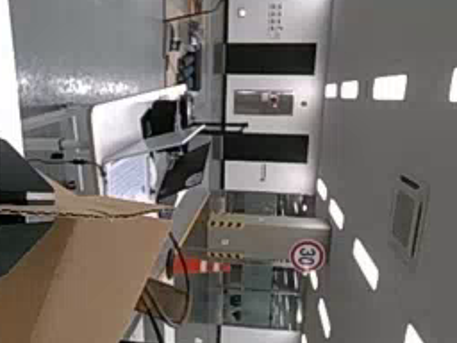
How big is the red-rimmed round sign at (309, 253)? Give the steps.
True span ~ 48.5 cm
Edge pixels: (296, 267), (320, 243)
Apparent span = sqrt((320 - 296)**2 + (267 - 243)**2) = 34 px
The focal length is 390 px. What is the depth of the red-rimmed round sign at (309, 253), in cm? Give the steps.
Distance = focal length * true span / apparent span = 390 * 48.5 / 34 = 556.3 cm
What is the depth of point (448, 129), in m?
3.253
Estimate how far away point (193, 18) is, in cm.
540.1
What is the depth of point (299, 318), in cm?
1199.8
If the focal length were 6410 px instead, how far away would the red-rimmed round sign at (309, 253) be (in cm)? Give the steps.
Distance = focal length * true span / apparent span = 6410 * 48.5 / 34 = 9143.7 cm
